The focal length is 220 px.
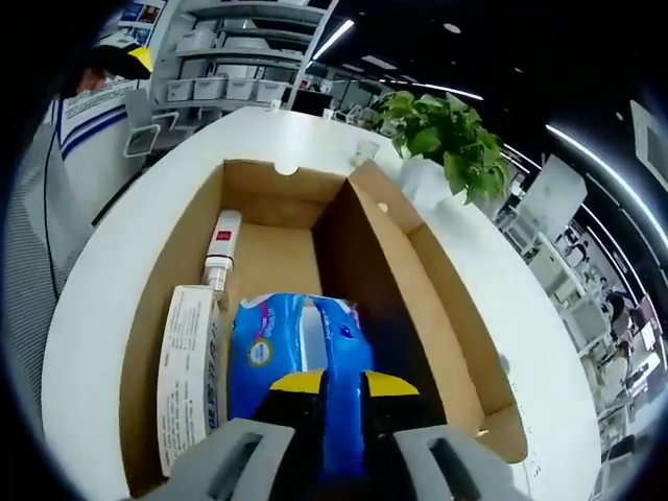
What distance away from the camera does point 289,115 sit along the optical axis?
1015 millimetres

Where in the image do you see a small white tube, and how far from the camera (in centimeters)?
[221, 245], 19.0 centimeters

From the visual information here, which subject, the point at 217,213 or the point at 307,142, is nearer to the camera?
the point at 217,213

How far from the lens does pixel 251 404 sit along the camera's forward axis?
0.325 feet

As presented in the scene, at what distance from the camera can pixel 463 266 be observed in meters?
0.40

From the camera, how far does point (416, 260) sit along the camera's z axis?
11.68 inches

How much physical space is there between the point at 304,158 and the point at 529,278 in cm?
82.4

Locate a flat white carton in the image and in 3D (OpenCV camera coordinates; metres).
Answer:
[188, 376], at (-0.078, 0.054, 0.081)

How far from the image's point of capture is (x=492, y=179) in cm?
38.8

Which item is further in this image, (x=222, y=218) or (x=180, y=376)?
(x=222, y=218)

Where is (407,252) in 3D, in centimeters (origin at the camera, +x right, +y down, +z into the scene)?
(8.1, -2.0, 27.1)

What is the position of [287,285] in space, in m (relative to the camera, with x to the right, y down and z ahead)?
(-0.058, 0.018, 0.221)

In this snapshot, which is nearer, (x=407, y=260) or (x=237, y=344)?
(x=237, y=344)

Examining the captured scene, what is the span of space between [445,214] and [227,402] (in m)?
0.65

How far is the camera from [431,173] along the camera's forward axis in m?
0.47

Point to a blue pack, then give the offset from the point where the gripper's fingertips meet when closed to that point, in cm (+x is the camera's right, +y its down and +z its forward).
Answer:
(297, 350), offset (-3.8, -0.8, -0.8)

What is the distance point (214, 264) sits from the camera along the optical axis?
6.88 inches

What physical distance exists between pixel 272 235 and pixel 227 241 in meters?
0.08

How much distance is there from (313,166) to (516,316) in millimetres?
576

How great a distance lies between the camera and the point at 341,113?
4.17 m
